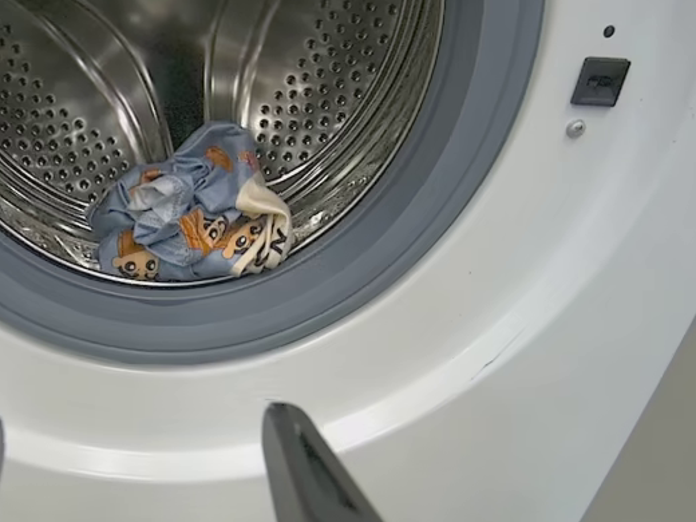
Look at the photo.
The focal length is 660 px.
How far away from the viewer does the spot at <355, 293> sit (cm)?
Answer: Roughly 37.9 cm
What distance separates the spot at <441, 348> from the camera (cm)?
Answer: Roughly 40.6 cm
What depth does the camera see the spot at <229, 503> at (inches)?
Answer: Roughly 16.2 in
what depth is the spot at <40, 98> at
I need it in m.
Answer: Roughly 0.579 m
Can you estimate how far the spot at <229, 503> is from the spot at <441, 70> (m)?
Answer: Roughly 0.279 m
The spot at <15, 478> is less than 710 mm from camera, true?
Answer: Yes
